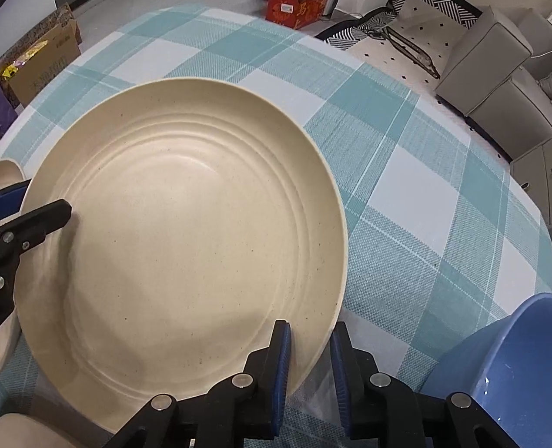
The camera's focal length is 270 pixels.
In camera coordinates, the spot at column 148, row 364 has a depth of 12.0 centimetres.
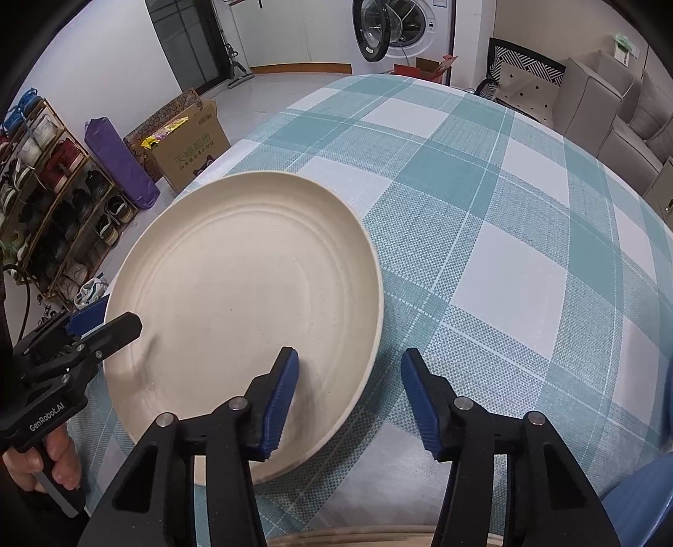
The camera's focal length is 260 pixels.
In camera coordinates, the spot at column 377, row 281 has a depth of 11.7 centimetres.
